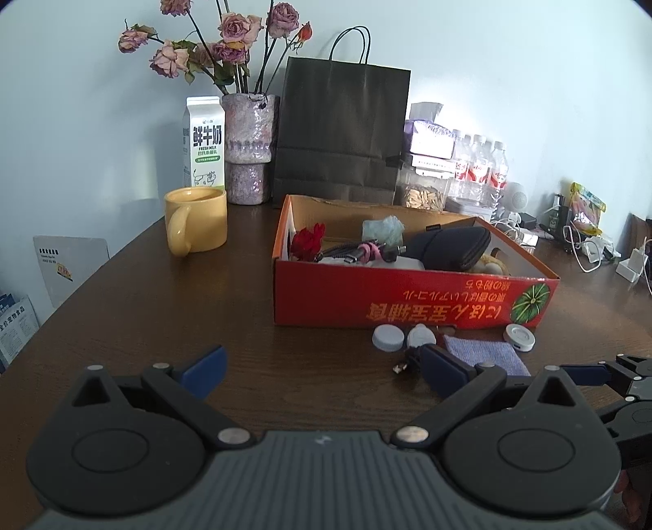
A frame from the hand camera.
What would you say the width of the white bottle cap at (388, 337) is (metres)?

Close to 0.030 metres.

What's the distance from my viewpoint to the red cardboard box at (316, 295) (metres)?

About 0.270 metres.

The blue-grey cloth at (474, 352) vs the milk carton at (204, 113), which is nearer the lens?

The blue-grey cloth, it seems.

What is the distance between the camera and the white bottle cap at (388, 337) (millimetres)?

Roughly 273 millimetres from the viewpoint.

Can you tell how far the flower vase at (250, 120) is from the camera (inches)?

Estimated at 21.4 inches.

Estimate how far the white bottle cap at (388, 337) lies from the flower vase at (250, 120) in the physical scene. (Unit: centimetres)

Estimated: 49.8 centimetres.

